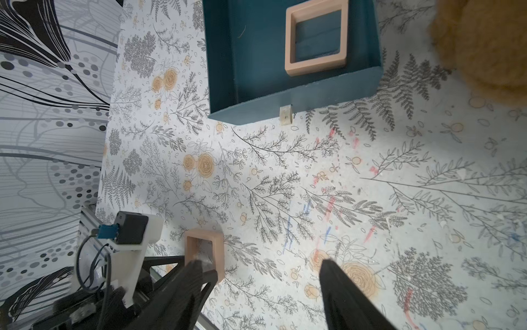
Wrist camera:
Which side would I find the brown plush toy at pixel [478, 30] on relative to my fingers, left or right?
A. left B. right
B
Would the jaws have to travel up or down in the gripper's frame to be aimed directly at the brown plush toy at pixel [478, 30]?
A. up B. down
A
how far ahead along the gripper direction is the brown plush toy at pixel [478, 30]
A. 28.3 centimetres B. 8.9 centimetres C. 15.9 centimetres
B
